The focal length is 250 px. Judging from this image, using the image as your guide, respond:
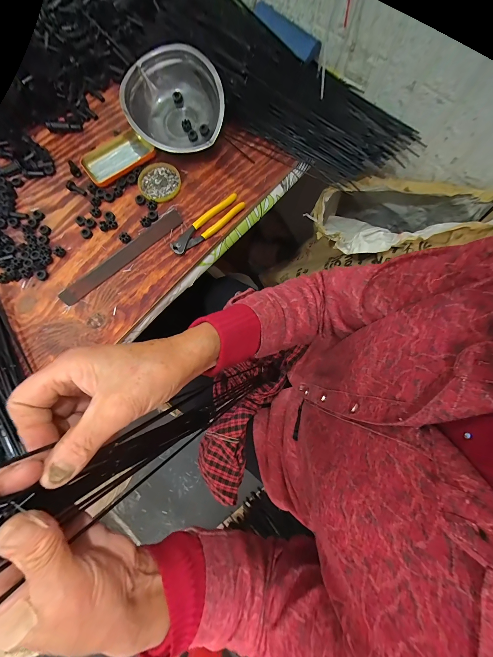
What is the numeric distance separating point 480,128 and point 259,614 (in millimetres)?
856

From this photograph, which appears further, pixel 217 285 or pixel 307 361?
pixel 217 285

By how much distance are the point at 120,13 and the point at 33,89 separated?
27.2 cm

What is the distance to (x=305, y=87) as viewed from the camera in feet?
1.770

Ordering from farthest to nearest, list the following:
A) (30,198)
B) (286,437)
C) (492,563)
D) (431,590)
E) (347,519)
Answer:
(30,198) > (286,437) > (347,519) > (431,590) > (492,563)

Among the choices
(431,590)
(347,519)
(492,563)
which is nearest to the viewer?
(492,563)

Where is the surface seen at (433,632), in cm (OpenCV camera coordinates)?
(10.2, 16.6, 13.9)

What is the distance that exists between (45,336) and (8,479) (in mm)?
400

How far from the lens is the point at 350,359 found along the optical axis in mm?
287

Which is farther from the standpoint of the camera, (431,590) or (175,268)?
(175,268)

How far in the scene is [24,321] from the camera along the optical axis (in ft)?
1.546

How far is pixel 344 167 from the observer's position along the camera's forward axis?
0.540 metres

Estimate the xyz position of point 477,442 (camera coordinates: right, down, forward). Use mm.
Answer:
(140, 69, 155)

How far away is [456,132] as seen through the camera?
0.538 m

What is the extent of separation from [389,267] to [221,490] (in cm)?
53.1

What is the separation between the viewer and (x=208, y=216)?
0.496 meters

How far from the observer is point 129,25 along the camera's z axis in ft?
1.929

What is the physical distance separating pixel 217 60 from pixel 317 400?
2.389ft

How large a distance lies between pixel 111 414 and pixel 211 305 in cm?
52.6

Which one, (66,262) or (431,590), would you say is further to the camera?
(66,262)

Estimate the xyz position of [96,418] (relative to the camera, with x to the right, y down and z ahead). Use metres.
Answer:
(-0.098, 0.059, 0.167)

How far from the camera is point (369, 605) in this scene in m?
0.164

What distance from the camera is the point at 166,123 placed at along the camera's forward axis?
55.5cm
